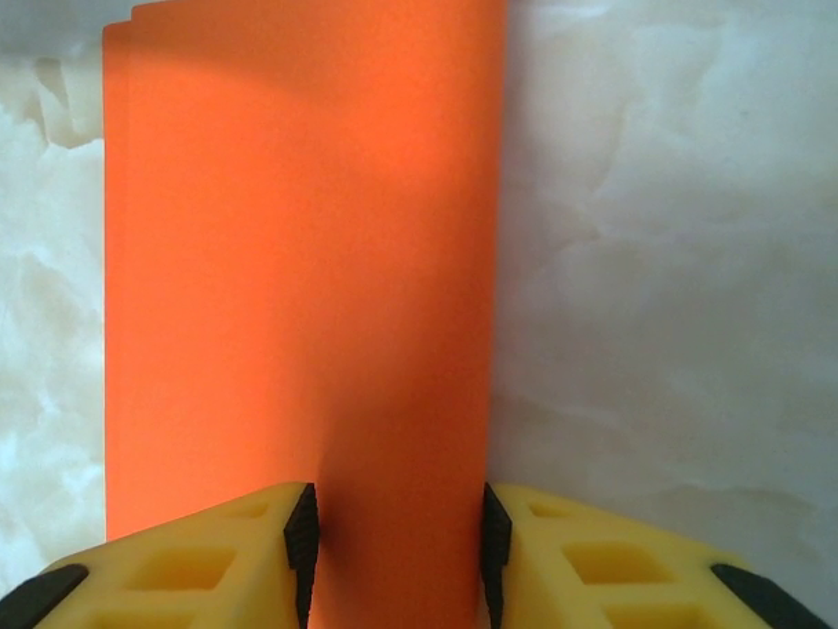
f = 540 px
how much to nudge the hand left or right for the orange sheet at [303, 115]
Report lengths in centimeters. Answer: Left by 1.7 cm
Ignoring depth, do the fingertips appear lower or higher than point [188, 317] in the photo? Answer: Lower
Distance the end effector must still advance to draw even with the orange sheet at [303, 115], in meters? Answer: 0.032 m
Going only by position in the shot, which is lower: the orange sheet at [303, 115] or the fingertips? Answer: The fingertips
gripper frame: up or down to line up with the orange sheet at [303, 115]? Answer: Up
